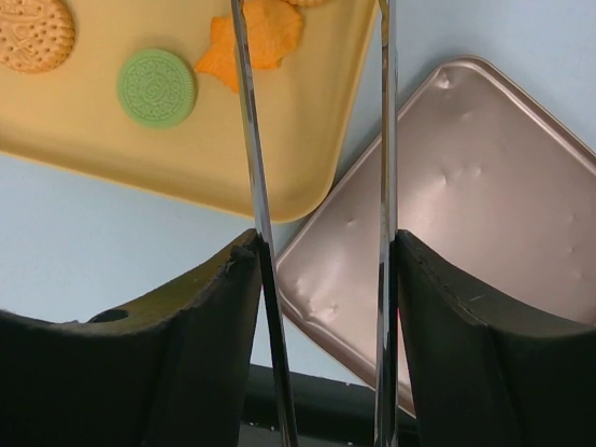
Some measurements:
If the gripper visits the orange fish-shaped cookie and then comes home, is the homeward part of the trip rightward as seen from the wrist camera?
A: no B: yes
B
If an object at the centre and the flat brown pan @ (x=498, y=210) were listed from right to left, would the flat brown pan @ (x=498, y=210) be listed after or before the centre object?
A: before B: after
A
